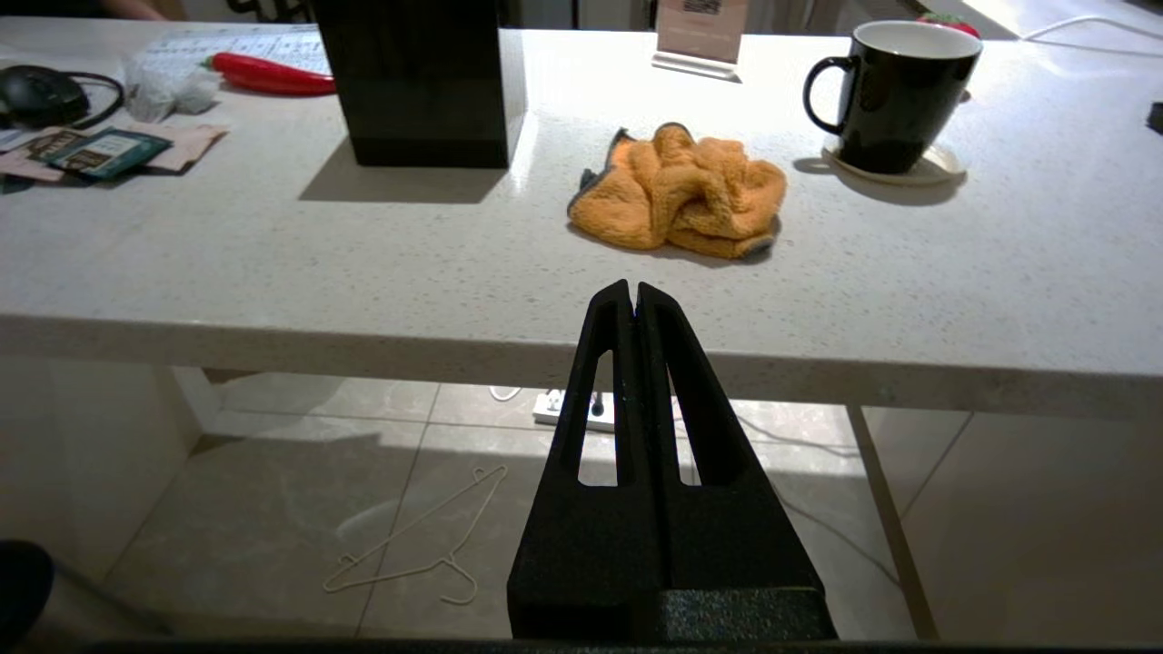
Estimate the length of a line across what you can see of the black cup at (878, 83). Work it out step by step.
Actual span ≈ 10.5 cm
Endpoints: (827, 58), (947, 118)
Span in the image = √((947 − 827)² + (118 − 58)²) = 134 px
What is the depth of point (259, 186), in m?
0.483
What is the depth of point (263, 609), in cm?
109.0
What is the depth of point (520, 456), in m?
1.336
